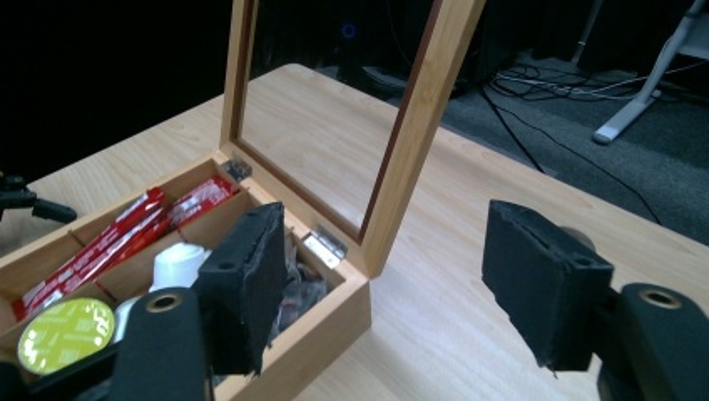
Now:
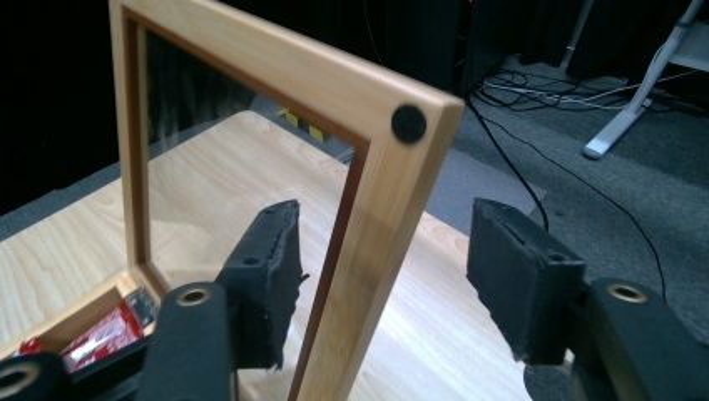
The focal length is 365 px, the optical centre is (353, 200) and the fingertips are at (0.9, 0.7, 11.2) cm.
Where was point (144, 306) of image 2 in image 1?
[236, 171]
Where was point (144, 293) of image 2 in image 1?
[236, 162]
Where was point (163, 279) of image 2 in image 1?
[254, 149]
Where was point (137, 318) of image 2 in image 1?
[231, 179]
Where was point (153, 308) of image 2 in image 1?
[245, 170]
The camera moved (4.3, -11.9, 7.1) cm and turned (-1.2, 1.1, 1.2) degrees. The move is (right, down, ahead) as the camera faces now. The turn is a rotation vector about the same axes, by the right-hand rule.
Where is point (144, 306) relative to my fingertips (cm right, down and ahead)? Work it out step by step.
In image 1: (236, 171)
Lens distortion: small
Corrected for the turn = (236, 171) rotated by (1.2, -1.1, -1.2) degrees = (227, 166)
Shift in y = 166 − 306 = -140 px
Pixels from centre = 166 − 200 = -34 px
Depth = (focal length × move down − pixels from centre × move ahead) ÷ shift = (365 × (-11.9) − (-34) × 7.1) ÷ (-140) = (-4343.5 − (-241.4)) ÷ (-140) = -4102.1 ÷ (-140) = 29.3 cm
Right of the camera ≈ -17.0 cm
Down from the camera ≈ 8.6 cm
From the fingertips = (right, down, depth) − fingertips = (-17.0, 8.6, 29.3) − (0.9, 0.7, 11.2) = (-17.9, 7.9, 18.1) cm
Is that point where the fingertips would close? no
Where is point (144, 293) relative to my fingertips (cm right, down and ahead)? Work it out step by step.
In image 1: (236, 162)
Lens distortion: small
Corrected for the turn = (236, 162) rotated by (1.2, -1.1, -1.2) degrees = (227, 157)
Shift in y = 157 − 293 = -136 px
Pixels from centre = 157 − 200 = -43 px
Depth = (focal length × move down − pixels from centre × move ahead) ÷ shift = (365 × (-11.9) − (-43) × 7.1) ÷ (-136) = (-4343.5 − (-305.3)) ÷ (-136) = -4038.2 ÷ (-136) = 29.7 cm
Right of the camera ≈ -17.2 cm
Down from the camera ≈ 7.7 cm
From the fingertips = (right, down, depth) − fingertips = (-17.2, 7.7, 29.7) − (0.9, 0.7, 11.2) = (-18.1, 7.0, 18.5) cm
Is that point where the fingertips would close? no
